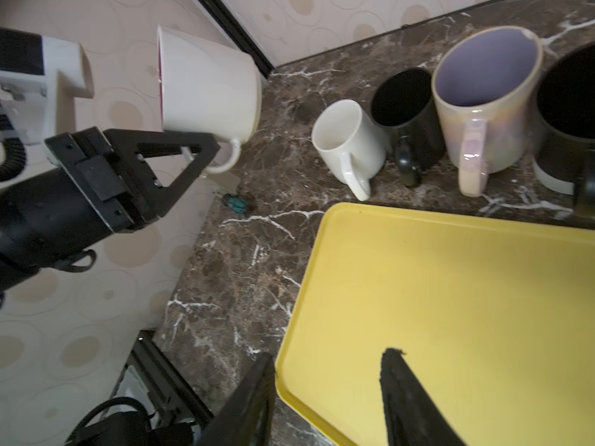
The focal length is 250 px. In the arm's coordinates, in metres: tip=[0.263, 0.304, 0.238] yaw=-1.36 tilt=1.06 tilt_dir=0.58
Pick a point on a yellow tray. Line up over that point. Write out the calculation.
Yellow tray: at (533, 319)
Where the gripper would land: (440, 360)
Error right in the image ≈ 0.089 m
Error up in the image ≈ 0.030 m
Image right, in the arm's axes = (cos(yaw), sin(yaw)) = (cos(-1.36), sin(-1.36)) = (0.209, -0.978)
Image up, in the arm's axes = (-sin(yaw), cos(yaw)) = (0.978, 0.209)
Move = error right · image right + error up · image up = 0.089 · (0.209, -0.978) + 0.030 · (0.978, 0.209) = (0.048, -0.081) m
Goal = tip + move = (0.263, 0.304) + (0.048, -0.081) = (0.311, 0.223) m
Length of the move = √(0.048² + (-0.081)²) = 0.094 m
Lined up to begin with (within 0.02 m)? 0.094 ≥ 0.02, so no
